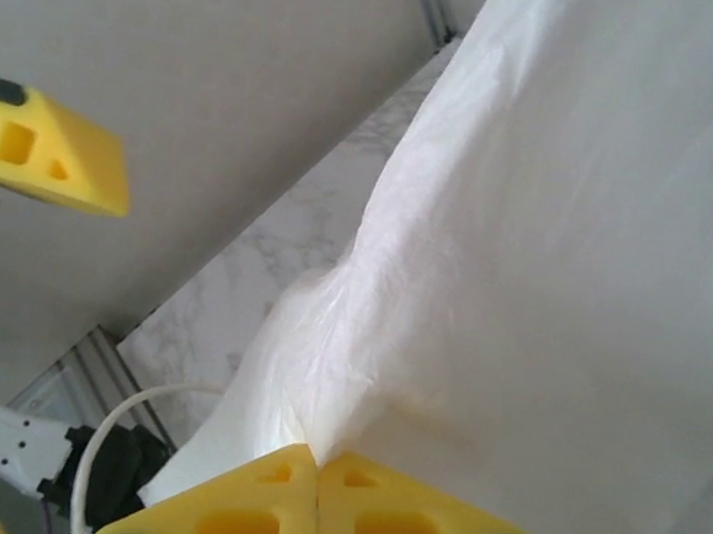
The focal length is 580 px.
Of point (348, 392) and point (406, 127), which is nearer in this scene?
point (348, 392)

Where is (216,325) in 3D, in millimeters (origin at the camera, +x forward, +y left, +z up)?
(738, 183, -76)

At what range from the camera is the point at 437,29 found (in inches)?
37.68

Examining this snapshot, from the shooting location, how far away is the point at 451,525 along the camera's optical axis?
68mm

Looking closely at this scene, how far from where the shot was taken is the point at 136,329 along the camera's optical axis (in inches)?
31.14

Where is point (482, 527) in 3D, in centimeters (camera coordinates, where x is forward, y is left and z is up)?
(6.8, -1.4, -3.0)

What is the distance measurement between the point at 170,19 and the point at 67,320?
1.424 ft

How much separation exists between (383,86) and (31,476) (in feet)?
2.480

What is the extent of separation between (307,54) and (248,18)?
0.114m

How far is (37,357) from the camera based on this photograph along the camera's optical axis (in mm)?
780

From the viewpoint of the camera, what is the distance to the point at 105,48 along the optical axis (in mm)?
652

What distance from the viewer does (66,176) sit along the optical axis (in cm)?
15.0

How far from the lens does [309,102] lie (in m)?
0.878

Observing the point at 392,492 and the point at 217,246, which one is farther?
the point at 217,246

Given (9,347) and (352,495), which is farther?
(9,347)

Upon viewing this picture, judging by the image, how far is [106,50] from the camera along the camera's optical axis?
654 mm
